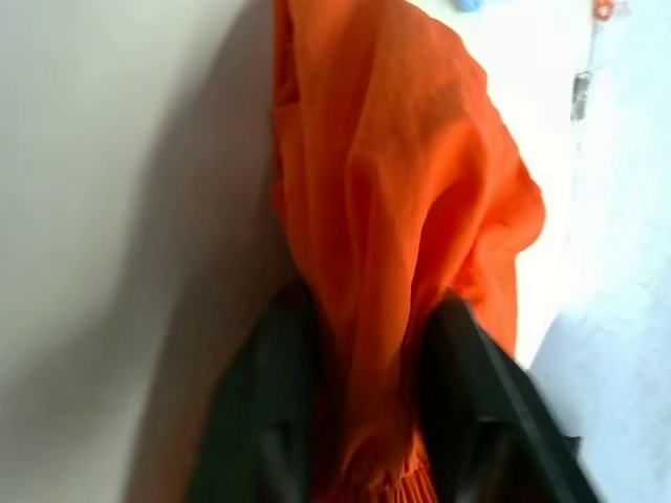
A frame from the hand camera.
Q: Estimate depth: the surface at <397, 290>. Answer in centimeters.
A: 6.9
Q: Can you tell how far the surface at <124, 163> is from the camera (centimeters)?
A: 7.4
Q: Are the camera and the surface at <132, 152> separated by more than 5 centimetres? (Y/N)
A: Y
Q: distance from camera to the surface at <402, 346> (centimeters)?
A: 7.6
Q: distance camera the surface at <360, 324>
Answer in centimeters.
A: 7.1
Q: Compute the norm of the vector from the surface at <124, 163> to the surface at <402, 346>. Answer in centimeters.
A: 6.0
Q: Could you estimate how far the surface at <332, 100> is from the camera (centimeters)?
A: 8.0
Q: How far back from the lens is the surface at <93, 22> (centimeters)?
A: 6.9
